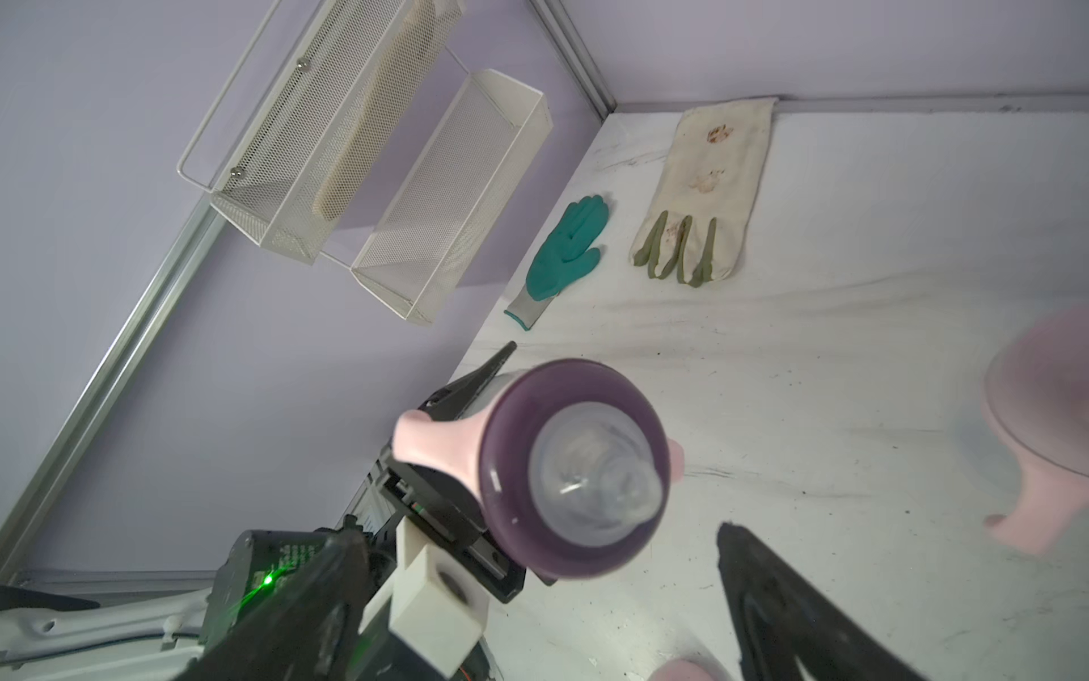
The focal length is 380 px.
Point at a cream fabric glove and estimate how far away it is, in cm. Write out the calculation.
Location: (689, 237)
Edges: (677, 271), (742, 100)
Apparent span = sqrt((742 - 677)^2 + (271 - 100)^2) = 183 px
Real span ≈ 23.7 cm
Depth = focal length * real span / apparent span = 380 * 23.7 / 183 = 49.2 cm
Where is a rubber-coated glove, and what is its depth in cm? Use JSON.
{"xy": [565, 259], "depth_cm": 59.7}
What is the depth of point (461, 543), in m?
0.207
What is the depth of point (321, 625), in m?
0.079
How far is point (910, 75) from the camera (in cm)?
38.9
